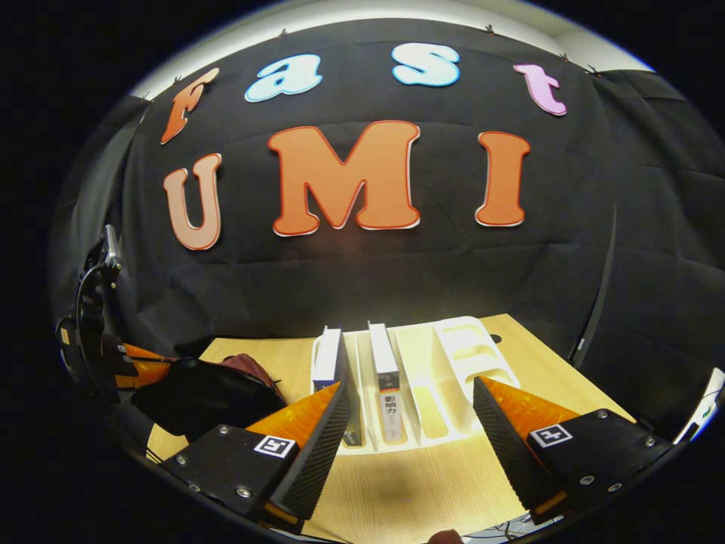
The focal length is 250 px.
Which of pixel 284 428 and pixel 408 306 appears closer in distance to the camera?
pixel 284 428

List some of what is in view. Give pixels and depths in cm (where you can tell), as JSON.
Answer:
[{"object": "schoolbag", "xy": [202, 393]}, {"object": "bookshelf", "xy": [475, 355], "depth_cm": 40.2}]

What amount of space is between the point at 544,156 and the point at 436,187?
383 millimetres

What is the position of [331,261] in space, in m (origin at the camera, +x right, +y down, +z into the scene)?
(-0.079, -0.030, 0.618)

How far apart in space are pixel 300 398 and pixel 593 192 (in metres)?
1.174

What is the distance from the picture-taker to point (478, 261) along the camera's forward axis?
627 mm

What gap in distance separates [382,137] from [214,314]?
0.770 meters

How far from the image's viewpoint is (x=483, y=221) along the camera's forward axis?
0.569m

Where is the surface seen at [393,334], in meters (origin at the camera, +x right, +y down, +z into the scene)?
(0.063, 0.146, 0.482)

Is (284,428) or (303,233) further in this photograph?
(303,233)

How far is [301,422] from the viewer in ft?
0.316

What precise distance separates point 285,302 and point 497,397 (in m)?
0.646

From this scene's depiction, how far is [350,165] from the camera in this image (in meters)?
0.501

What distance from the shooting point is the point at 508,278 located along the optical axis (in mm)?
660

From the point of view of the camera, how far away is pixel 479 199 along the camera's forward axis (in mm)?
542

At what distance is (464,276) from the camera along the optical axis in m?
0.651

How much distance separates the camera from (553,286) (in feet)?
2.173

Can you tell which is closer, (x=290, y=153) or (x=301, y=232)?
(x=290, y=153)
